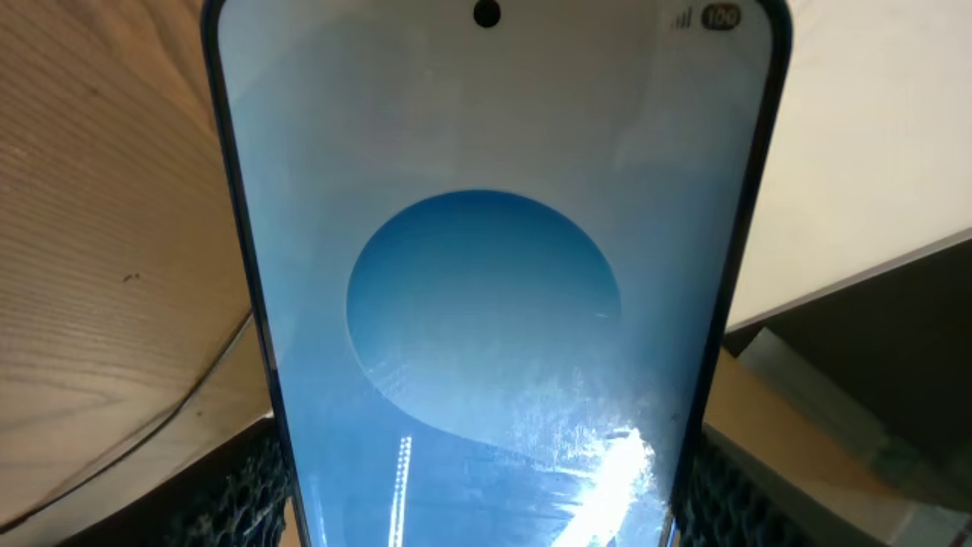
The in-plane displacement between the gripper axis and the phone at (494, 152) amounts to 2 millimetres to the right and 56 millimetres up.
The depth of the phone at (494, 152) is 74 millimetres.
